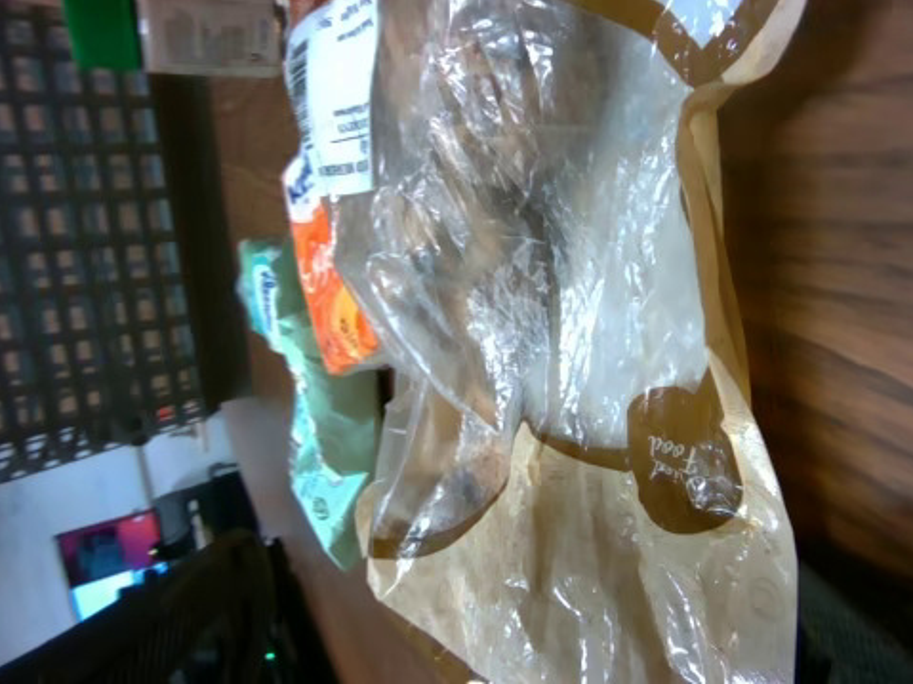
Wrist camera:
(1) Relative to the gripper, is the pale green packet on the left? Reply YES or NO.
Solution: YES
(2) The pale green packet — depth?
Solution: The camera is 25.2 cm from the pale green packet.
